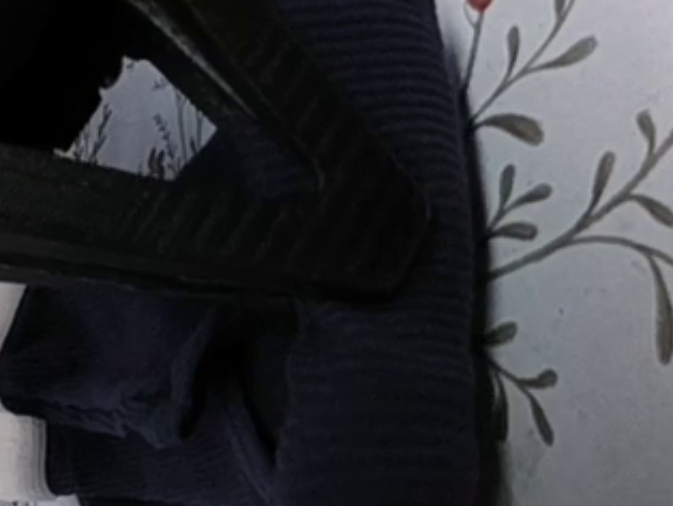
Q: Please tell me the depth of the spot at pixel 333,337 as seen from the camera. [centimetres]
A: around 9.2 centimetres
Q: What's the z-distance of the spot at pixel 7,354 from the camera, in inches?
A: around 7.2 inches
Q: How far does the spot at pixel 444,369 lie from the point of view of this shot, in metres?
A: around 0.092 metres
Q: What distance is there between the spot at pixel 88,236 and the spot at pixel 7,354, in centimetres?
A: around 12.4 centimetres
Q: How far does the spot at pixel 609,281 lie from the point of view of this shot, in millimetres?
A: around 94 millimetres
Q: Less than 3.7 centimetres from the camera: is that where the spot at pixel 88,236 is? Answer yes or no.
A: no
